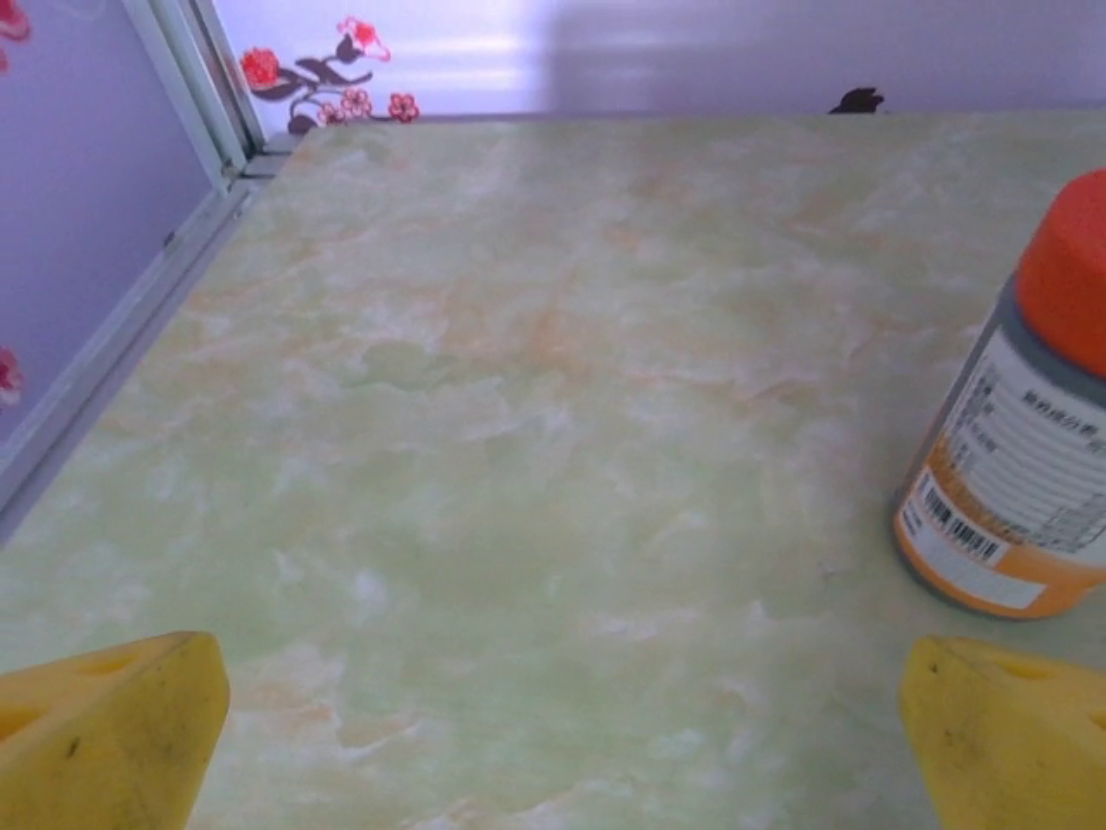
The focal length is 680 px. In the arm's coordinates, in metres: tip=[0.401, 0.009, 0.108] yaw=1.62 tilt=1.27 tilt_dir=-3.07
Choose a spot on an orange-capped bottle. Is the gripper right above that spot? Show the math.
Orange-capped bottle: pixel (1022, 450)
Going straight down, the gripper lands at: (585, 805)
Error right in the picture ~ 0.099 m
Error up in the picture ~ 0.052 m
Picture right, in the arm's axes = (cos(yaw), sin(yaw)) = (cos(1.62), sin(1.62)) = (-0.049, 0.999)
Picture up, in the arm's axes = (-sin(yaw), cos(yaw)) = (-0.999, -0.049)
Move = error right * picture right + error up * picture up = 0.099 * (-0.049, 0.999) + 0.052 * (-0.999, -0.049) = (-0.057, 0.096) m
Goal = tip + move = (0.401, 0.009) + (-0.057, 0.096) = (0.344, 0.105) m
Length of the move = sqrt((-0.057)**2 + 0.096**2) = 0.112 m
Lined up (within 0.02 m)? 0.112 >= 0.02, so no
